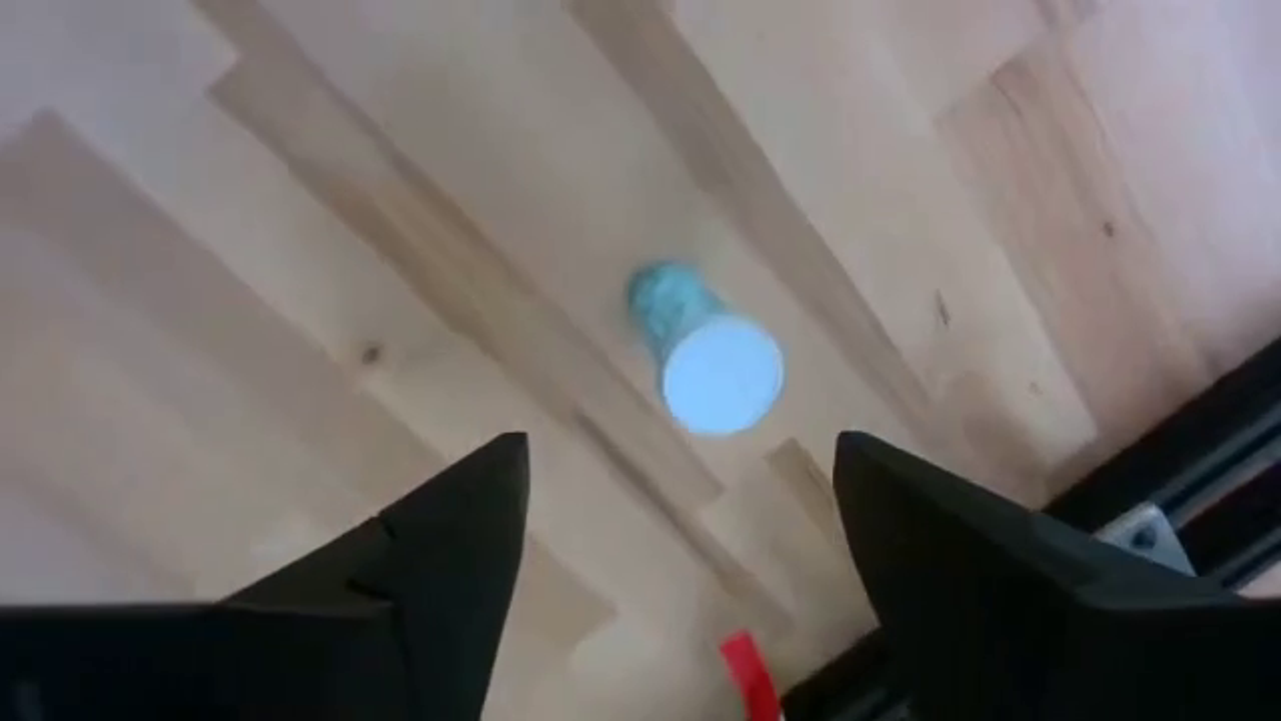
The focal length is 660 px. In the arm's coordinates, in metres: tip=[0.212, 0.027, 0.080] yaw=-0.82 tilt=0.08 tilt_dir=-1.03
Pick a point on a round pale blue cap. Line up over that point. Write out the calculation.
Round pale blue cap: pixel (723, 371)
Where the gripper would land: (678, 388)
Offset right in the picture ≈ 0.010 m
Offset up in the picture ≈ 0.003 m
Picture right, in the arm's axes = (cos(yaw), sin(yaw)) = (cos(-0.82), sin(-0.82)) = (0.682, -0.731)
Picture up, in the arm's axes = (-sin(yaw), cos(yaw)) = (0.731, 0.682)
Move = offset right × picture right + offset up × picture up = 0.010 × (0.682, -0.731) + 0.003 × (0.731, 0.682) = (0.009, -0.005) m
Goal = tip + move = (0.212, 0.027) + (0.009, -0.005) = (0.221, 0.022) m
Distance to move = √(0.009² + (-0.005)²) = 0.010 m
Lined up to begin with (within 0.02 m)? 0.010 < 0.02, so yes
